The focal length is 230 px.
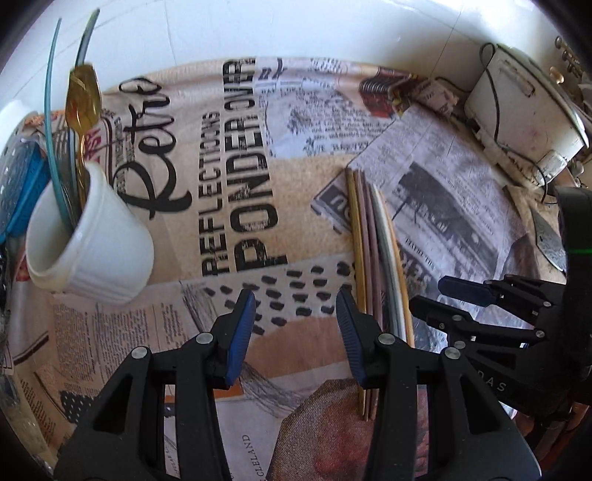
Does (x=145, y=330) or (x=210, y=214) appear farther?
(x=210, y=214)

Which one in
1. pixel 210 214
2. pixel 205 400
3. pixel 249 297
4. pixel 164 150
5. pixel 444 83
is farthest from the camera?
pixel 444 83

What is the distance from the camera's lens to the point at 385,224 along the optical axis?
0.667 ft

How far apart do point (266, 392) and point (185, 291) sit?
102mm

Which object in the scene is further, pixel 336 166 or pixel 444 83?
pixel 444 83

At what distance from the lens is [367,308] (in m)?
0.17

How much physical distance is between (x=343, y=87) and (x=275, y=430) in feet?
1.43

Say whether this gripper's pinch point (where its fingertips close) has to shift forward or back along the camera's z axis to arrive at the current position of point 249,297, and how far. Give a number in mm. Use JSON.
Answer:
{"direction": "back", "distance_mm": 19}

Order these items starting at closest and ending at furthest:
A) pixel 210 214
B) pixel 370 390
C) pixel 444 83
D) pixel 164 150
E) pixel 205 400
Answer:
pixel 205 400 < pixel 370 390 < pixel 210 214 < pixel 164 150 < pixel 444 83

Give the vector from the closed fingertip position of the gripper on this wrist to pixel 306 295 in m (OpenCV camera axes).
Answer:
(0.008, 0.010, 0.044)

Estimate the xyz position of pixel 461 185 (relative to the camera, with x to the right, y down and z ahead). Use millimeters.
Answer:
(225, -72, 245)

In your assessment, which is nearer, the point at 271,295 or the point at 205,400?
the point at 205,400

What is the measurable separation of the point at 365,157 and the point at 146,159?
0.26m

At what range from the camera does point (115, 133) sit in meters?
0.23

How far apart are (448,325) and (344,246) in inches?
4.27

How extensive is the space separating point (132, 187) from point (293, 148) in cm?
18.5

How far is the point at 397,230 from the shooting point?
0.21 m

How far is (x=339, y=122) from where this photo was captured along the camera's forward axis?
25.9cm

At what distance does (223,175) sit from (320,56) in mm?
241

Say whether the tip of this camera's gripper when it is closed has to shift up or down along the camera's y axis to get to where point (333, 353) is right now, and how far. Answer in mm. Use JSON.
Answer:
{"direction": "down", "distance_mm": 54}

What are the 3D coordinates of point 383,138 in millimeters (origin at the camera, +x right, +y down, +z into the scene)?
(112, -128, 258)

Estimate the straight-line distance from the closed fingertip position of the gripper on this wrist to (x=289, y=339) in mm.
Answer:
51

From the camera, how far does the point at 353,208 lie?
205mm

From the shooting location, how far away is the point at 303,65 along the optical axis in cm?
23.8

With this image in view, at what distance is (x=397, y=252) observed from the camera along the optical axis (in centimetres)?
19.3

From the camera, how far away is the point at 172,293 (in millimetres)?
163

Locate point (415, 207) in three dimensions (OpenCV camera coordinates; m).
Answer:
(0.126, -0.033, 0.217)
